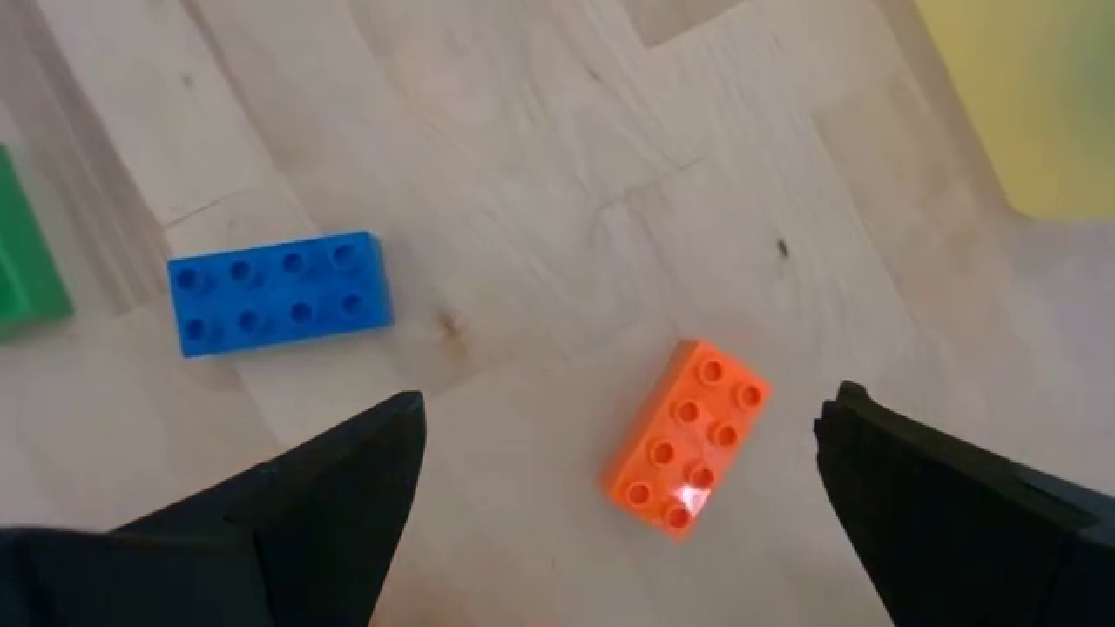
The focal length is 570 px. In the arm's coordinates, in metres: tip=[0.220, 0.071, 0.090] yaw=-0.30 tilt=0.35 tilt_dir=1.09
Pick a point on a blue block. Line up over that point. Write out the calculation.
Blue block: pixel (297, 289)
Spot straight below the gripper: (574, 363)
Gap right in the image ≈ -0.087 m
Gap up in the image ≈ 0.025 m
Image right, in the arm's axes = (cos(yaw), sin(yaw)) = (cos(-0.30), sin(-0.30)) = (0.955, -0.296)
Image up, in the arm's axes = (-sin(yaw), cos(yaw)) = (0.296, 0.955)
Move = gap right * image right + gap up * image up = -0.087 * (0.955, -0.296) + 0.025 * (0.296, 0.955) = (-0.076, 0.050) m
Goal = tip + move = (0.220, 0.071) + (-0.076, 0.050) = (0.144, 0.121) m
Length of the move = sqrt((-0.076)^2 + 0.050^2) = 0.091 m
Lined up before the move (within 0.02 m)? 0.091 >= 0.02, so no
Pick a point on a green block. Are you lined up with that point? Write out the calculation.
Green block: pixel (32, 293)
Spot straight below the gripper: (574, 363)
Gap right in the image ≈ -0.171 m
Gap up in the image ≈ 0.025 m
Image right, in the arm's axes = (cos(yaw), sin(yaw)) = (cos(-0.30), sin(-0.30)) = (0.955, -0.296)
Image up, in the arm's axes = (-sin(yaw), cos(yaw)) = (0.296, 0.955)
Move = gap right * image right + gap up * image up = -0.171 * (0.955, -0.296) + 0.025 * (0.296, 0.955) = (-0.156, 0.074) m
Goal = tip + move = (0.220, 0.071) + (-0.156, 0.074) = (0.064, 0.145) m
Length of the move = sqrt((-0.156)^2 + 0.074^2) = 0.173 m
Lined up (within 0.02 m)? 0.173 >= 0.02, so no
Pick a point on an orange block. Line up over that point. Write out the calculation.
Orange block: pixel (702, 408)
Spot straight below the gripper: (574, 363)
Gap right in the image ≈ 0.042 m
Gap up in the image ≈ -0.014 m
Image right, in the arm's axes = (cos(yaw), sin(yaw)) = (cos(-0.30), sin(-0.30)) = (0.955, -0.296)
Image up, in the arm's axes = (-sin(yaw), cos(yaw)) = (0.296, 0.955)
Move = gap right * image right + gap up * image up = 0.042 * (0.955, -0.296) + (-0.014) * (0.296, 0.955) = (0.036, -0.026) m
Goal = tip + move = (0.220, 0.071) + (0.036, -0.026) = (0.256, 0.045) m
Length of the move = sqrt(0.036^2 + (-0.026)^2) = 0.044 m
Lined up before the move (within 0.02 m)? 0.044 >= 0.02, so no
